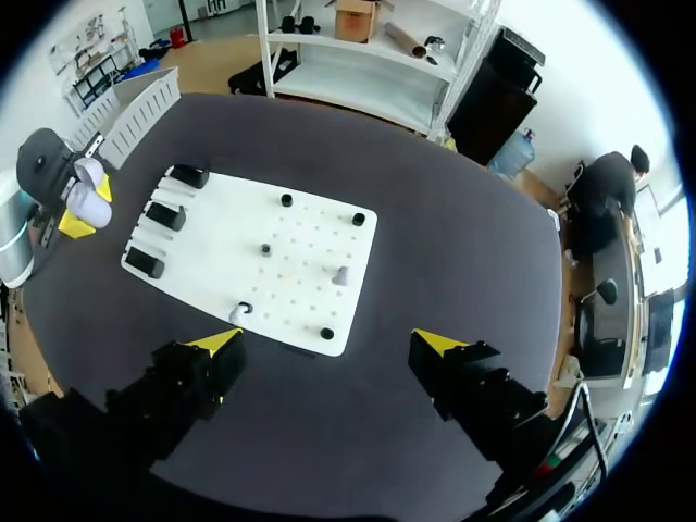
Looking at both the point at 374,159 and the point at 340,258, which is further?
the point at 374,159

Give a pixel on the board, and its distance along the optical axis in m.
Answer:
(295, 295), 0.218 m

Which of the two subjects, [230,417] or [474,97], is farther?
[474,97]

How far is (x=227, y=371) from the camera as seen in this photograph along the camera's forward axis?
0.256ft

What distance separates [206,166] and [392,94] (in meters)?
1.51

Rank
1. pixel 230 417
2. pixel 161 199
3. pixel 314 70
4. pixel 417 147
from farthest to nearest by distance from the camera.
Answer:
pixel 314 70 → pixel 417 147 → pixel 161 199 → pixel 230 417

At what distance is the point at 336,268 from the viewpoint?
0.23 meters

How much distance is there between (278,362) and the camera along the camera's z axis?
7.84 inches

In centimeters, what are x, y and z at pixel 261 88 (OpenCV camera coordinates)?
(-50.7, -115.0, 123.7)

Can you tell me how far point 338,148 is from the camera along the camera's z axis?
289mm

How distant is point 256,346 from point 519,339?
33.4cm

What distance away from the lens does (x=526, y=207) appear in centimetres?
30.3

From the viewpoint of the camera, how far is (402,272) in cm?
24.0

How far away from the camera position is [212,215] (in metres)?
0.24

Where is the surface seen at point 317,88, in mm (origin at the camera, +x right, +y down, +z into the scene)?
(-115, -1086, 1225)

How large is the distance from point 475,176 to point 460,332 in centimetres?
24.2

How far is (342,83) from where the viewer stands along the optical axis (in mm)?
1265

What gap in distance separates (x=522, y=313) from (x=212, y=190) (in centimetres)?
44.7
